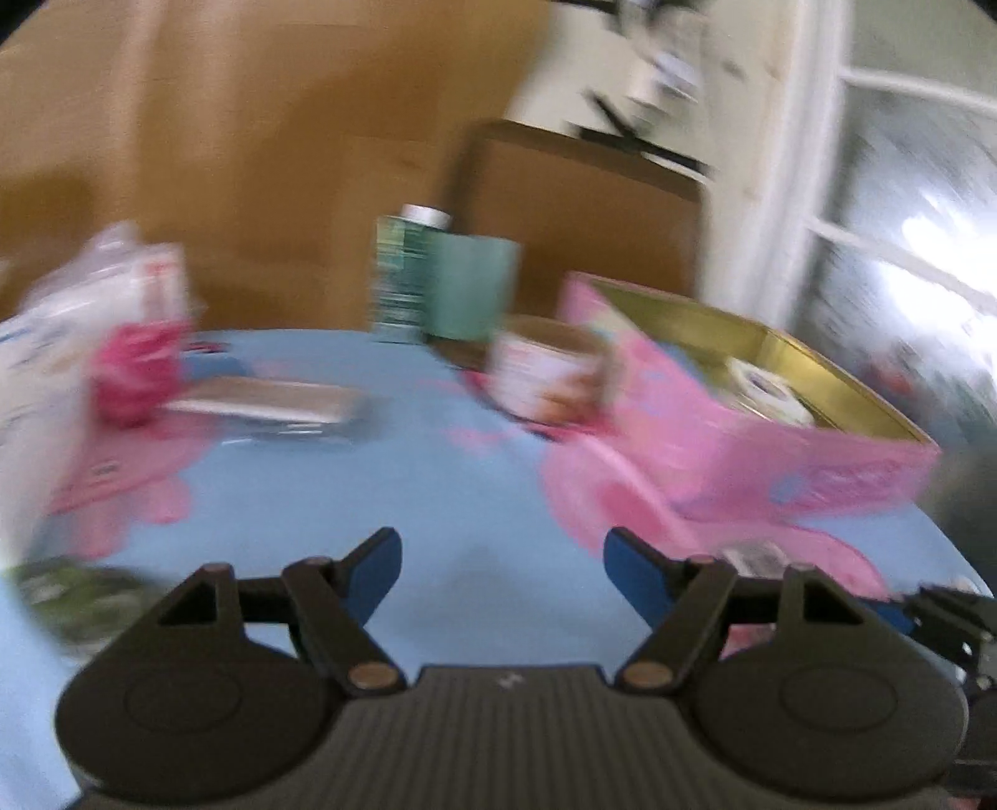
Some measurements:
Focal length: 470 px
Hey, how wide's the teal cup? 3.3 inches
The teal cup — depth? 16.6 inches
Estimate the distance from the camera to the pink balled cloth. 7.8 inches
